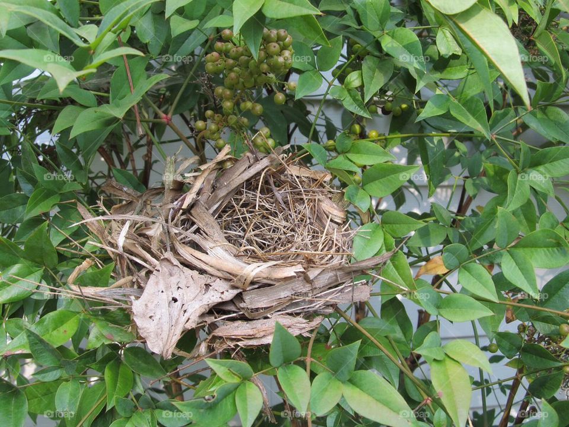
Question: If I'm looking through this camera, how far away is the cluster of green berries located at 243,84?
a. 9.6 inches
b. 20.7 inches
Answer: b

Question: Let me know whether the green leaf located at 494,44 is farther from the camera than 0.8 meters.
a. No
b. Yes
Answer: a

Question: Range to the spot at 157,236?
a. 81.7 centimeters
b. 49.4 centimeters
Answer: b

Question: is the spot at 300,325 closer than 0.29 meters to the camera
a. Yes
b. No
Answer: b

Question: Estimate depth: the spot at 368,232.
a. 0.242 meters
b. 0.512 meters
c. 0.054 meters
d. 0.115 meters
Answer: b

